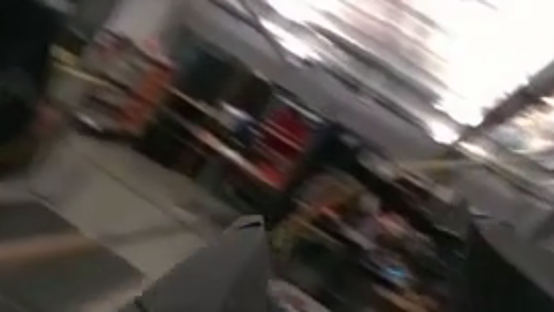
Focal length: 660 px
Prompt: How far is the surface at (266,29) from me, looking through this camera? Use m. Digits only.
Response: 5.53

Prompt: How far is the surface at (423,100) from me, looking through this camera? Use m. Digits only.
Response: 5.47

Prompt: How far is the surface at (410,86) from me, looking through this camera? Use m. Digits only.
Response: 5.47

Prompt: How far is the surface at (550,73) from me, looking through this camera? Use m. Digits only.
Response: 3.45

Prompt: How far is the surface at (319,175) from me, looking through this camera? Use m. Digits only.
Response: 1.23

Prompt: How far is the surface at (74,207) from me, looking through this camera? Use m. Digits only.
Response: 4.45

